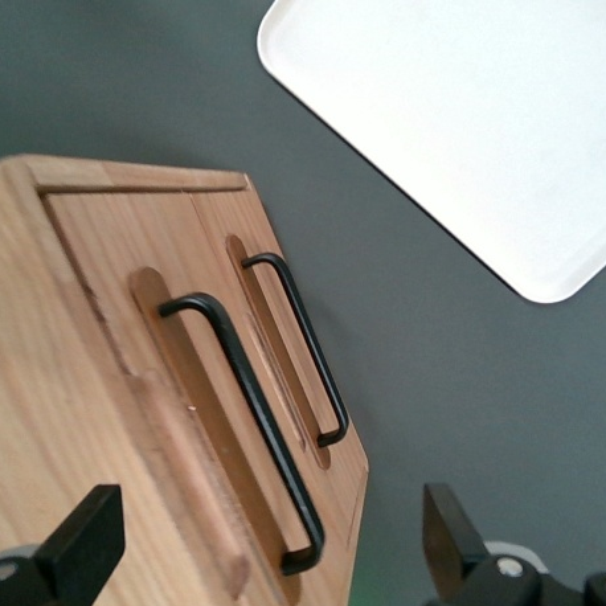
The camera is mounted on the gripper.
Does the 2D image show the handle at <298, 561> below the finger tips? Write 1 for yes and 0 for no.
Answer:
1
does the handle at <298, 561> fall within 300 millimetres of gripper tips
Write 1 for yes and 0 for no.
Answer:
1
